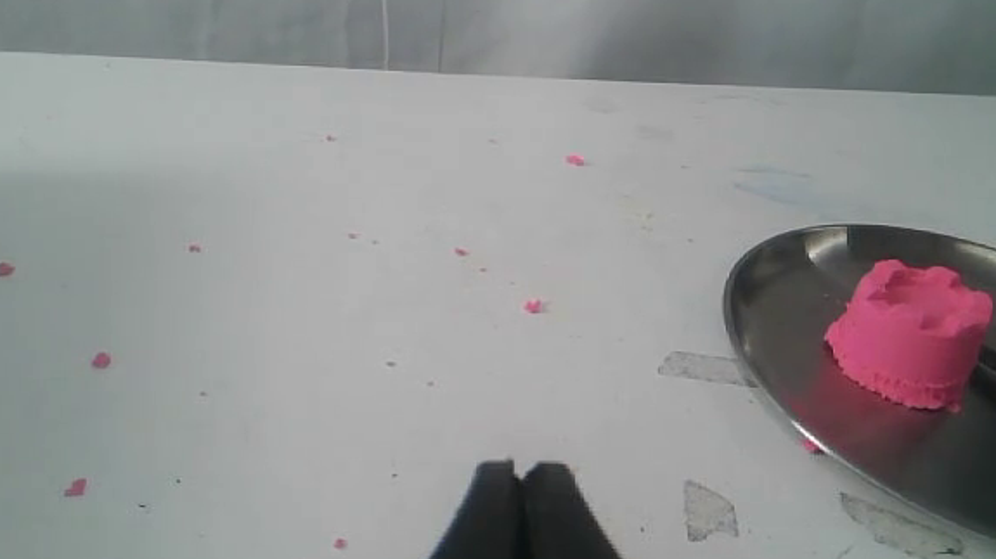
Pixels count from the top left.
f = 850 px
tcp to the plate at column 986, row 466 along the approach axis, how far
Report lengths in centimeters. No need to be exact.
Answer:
23 cm
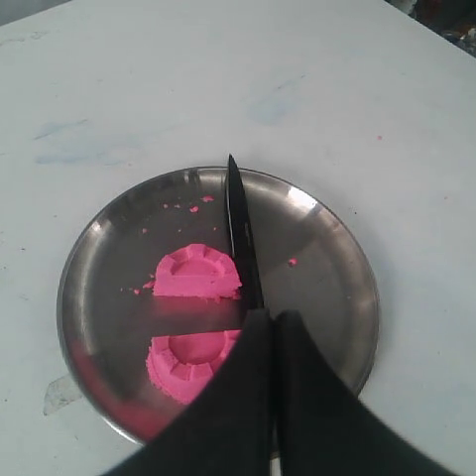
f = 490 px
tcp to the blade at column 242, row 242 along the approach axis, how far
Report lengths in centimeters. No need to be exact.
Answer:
31 cm
